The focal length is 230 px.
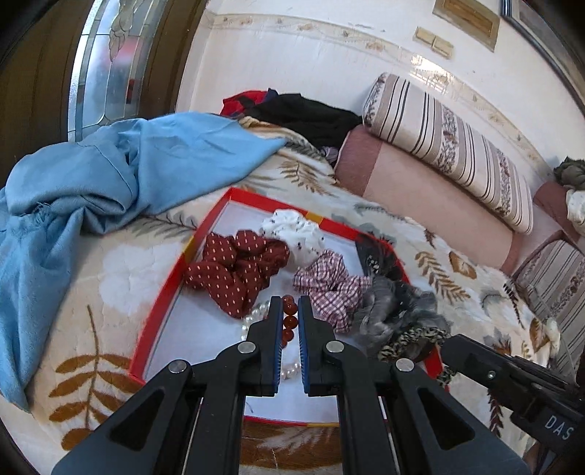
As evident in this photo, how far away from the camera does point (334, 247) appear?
0.318 m

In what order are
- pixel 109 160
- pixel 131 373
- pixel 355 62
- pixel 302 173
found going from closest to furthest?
1. pixel 131 373
2. pixel 109 160
3. pixel 302 173
4. pixel 355 62

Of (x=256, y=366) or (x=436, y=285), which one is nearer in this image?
(x=256, y=366)

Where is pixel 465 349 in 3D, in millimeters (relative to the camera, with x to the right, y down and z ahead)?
(101, 60, 90)

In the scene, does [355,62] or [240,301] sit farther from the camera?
[355,62]

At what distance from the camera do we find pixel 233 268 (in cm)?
19.2

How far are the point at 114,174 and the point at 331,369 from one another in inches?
11.52

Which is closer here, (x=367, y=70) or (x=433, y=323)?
(x=433, y=323)

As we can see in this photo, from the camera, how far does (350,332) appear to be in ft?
0.615

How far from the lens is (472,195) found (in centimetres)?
53.9

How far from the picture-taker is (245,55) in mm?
742

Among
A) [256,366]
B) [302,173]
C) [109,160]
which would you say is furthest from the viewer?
[302,173]

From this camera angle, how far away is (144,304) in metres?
0.156

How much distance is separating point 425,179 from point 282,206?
50.3cm

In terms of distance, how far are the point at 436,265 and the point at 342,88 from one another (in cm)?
75.0

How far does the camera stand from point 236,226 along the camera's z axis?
27.4 centimetres

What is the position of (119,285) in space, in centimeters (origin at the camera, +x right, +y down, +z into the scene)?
(-15.5, 3.7, 15.6)

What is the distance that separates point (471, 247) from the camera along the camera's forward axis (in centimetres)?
58.1

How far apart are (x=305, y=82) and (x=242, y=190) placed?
75.8 cm

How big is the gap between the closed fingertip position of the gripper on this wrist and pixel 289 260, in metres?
0.100

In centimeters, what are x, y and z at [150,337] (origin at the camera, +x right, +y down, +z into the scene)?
(-9.9, 6.5, 12.6)

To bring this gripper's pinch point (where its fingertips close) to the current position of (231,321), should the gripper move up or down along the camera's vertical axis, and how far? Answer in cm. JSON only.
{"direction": "down", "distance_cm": 2.9}

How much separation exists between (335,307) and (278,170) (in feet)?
1.256

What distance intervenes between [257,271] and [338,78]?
89.7 centimetres

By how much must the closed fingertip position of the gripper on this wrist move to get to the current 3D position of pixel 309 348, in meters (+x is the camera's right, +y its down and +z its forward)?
(0.007, 0.005, -0.051)

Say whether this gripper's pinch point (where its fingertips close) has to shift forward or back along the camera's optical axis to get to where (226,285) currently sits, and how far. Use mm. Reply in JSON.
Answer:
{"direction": "forward", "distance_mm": 43}

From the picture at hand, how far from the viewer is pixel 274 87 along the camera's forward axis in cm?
79.7
